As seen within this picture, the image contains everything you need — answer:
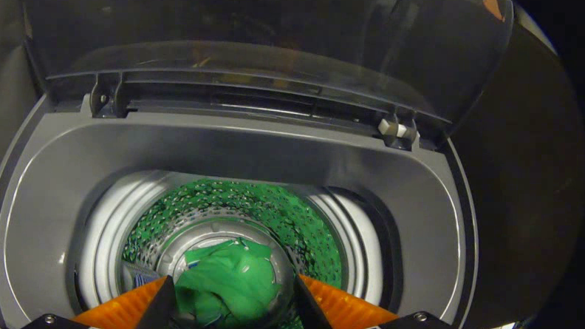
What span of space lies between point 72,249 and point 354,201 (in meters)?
0.243

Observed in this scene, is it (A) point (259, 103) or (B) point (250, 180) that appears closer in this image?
(A) point (259, 103)

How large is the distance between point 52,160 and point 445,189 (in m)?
0.286

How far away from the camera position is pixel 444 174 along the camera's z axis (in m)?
0.170

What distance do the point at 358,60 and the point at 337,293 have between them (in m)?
0.163

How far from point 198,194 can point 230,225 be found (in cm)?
3.7

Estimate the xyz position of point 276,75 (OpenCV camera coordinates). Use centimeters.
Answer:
(-0.7, -6.4, 14.1)

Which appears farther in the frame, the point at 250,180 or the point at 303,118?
the point at 250,180

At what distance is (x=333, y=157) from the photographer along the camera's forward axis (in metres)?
0.169

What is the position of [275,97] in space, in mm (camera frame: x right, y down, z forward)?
(-10, -50, 154)

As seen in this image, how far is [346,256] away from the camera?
0.622 ft

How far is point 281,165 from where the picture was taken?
17.4 centimetres

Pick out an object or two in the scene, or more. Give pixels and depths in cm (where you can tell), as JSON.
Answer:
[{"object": "perforated steel drum", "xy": [278, 209], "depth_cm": 18.7}, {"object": "grey top-loading washing machine", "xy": [234, 150], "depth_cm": 15.6}, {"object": "crumpled bright green garment", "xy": [227, 287]}]

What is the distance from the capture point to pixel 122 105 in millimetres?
125

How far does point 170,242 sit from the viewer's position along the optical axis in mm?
154

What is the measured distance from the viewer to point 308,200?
0.654ft

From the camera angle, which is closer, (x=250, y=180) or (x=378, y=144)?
(x=378, y=144)

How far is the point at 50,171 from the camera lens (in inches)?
4.02
